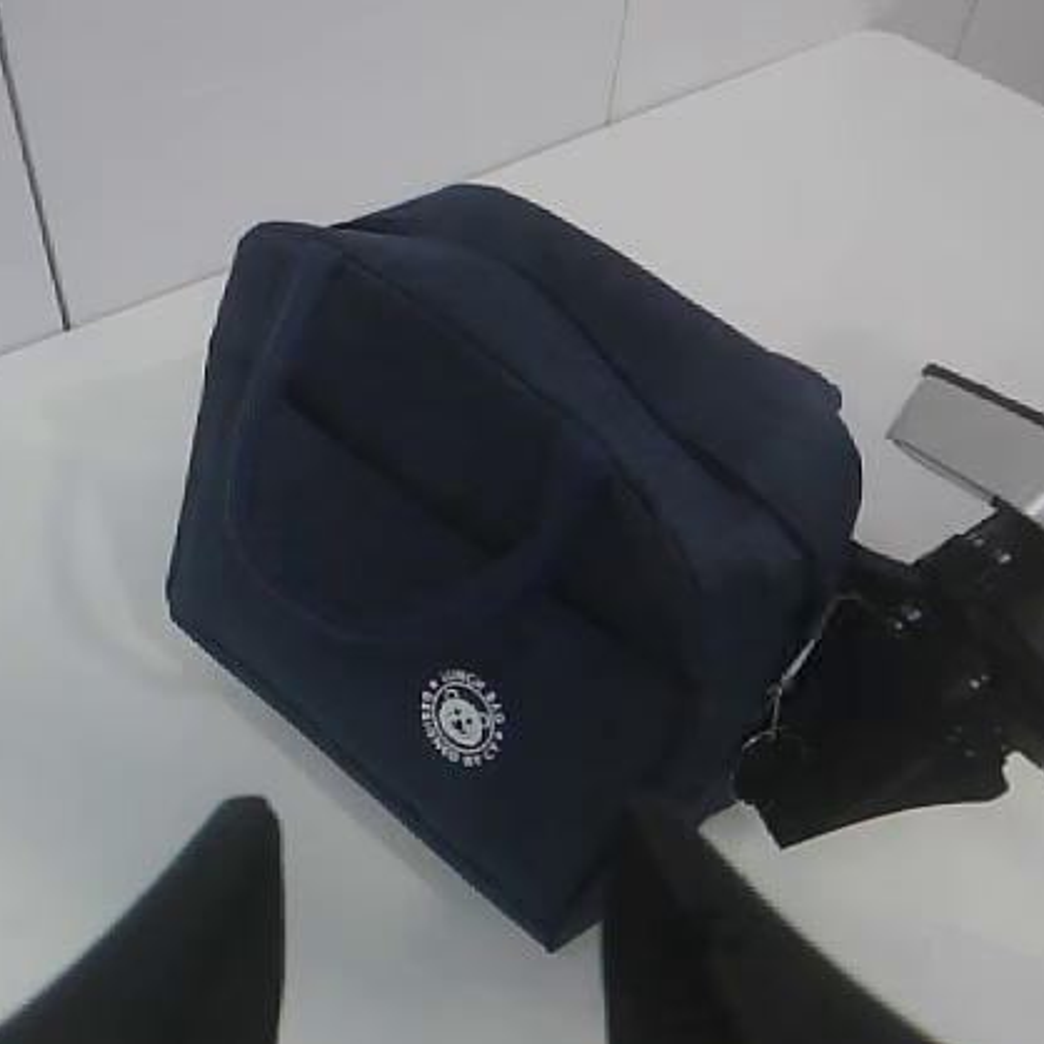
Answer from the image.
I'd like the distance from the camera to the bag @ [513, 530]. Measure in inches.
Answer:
14.8 in.
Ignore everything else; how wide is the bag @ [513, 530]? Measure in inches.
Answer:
8.8 in.
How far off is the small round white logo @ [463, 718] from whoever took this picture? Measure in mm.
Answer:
416 mm.
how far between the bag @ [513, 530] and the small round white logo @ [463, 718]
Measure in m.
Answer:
0.076 m.
